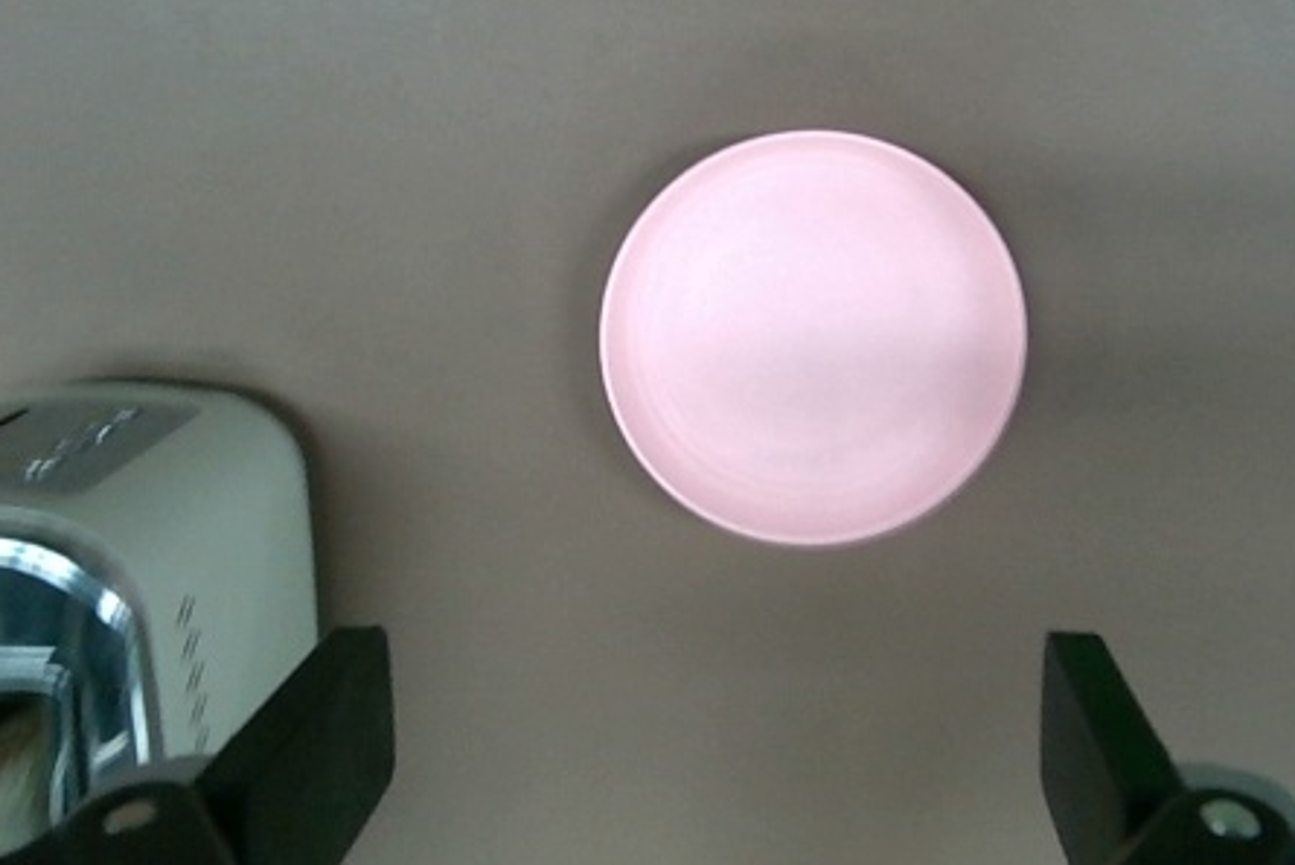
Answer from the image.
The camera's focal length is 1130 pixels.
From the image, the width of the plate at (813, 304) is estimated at 0.205 m.
